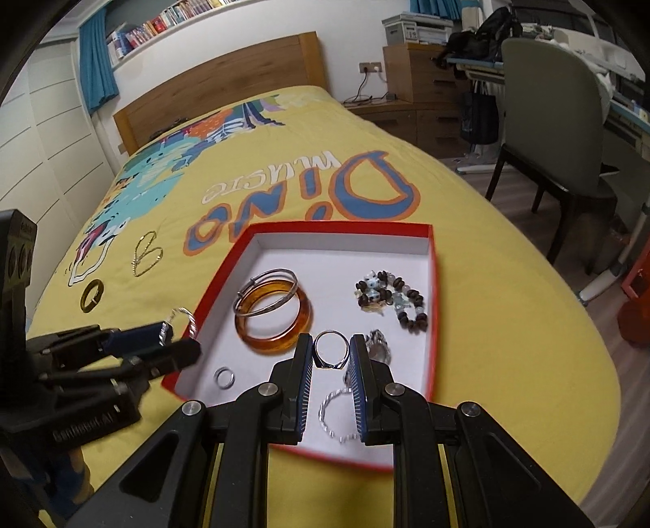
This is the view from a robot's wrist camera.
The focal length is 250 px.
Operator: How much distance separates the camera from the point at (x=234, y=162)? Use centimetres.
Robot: 57.9 cm
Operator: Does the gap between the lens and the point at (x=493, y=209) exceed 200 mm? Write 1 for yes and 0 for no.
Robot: 1
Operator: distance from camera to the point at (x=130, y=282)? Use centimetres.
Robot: 31.1 cm
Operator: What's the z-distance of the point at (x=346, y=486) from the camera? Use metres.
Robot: 0.123 m
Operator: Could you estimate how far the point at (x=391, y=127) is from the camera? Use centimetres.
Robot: 133.9 cm
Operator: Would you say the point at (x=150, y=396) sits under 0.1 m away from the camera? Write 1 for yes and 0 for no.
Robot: 0
